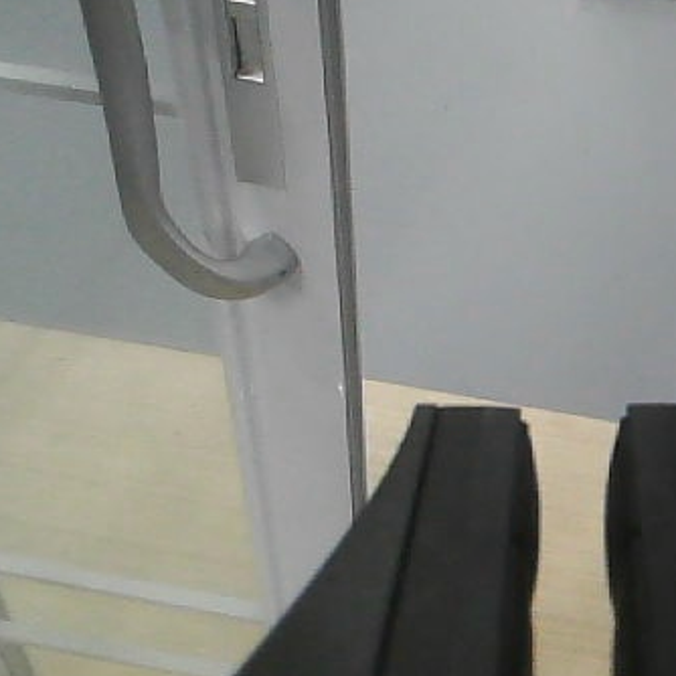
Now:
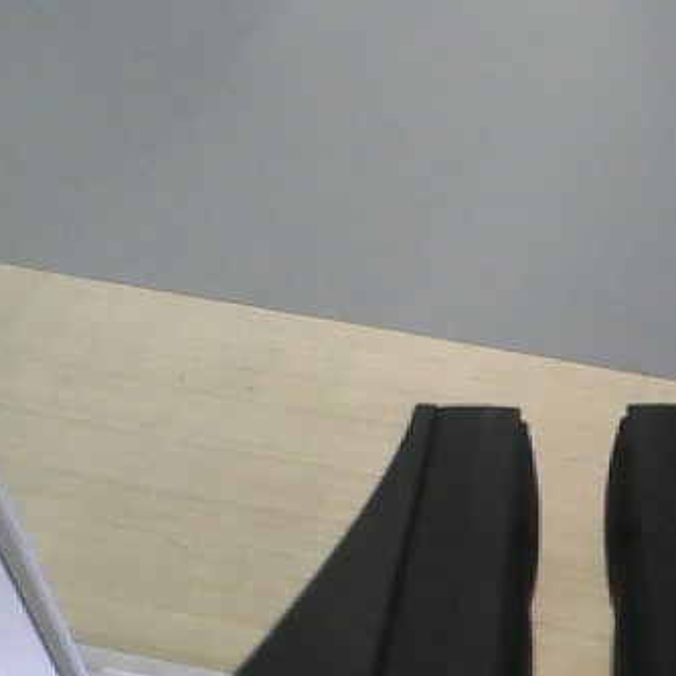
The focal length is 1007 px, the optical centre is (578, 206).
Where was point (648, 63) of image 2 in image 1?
[643, 118]
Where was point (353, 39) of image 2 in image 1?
[352, 96]
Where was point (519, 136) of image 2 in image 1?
[515, 190]
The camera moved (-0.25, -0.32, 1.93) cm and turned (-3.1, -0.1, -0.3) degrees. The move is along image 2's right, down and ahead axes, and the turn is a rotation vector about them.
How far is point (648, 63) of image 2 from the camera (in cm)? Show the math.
Match in image 1: (643, 118)
Lens distortion: small
Without the rotation = (643, 118) rotated by (3.1, 0.1, 0.3) degrees = (646, 63)
Disparity in x = 646 - 648 = -2 px, too small to triangulate
Depth by eye ≈ 213.9 cm
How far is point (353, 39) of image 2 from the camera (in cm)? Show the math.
Match in image 1: (352, 96)
Lens distortion: small
Without the rotation = (352, 96) rotated by (3.1, 0.1, 0.3) degrees = (353, 39)
Disparity in x = 353 - 353 = 0 px, too small to triangulate
Depth by eye ≈ 211.0 cm
